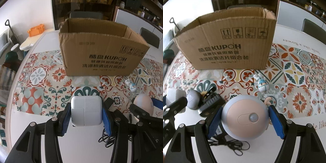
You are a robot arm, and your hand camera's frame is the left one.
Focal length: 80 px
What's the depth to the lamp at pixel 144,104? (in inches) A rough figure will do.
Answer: 5 inches
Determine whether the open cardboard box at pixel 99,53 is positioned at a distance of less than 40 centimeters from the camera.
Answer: Yes
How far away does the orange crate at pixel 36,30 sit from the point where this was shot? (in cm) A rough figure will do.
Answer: 94 centimeters
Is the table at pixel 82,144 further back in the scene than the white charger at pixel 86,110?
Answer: Yes
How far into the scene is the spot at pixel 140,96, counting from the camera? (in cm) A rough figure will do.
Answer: 13 centimeters
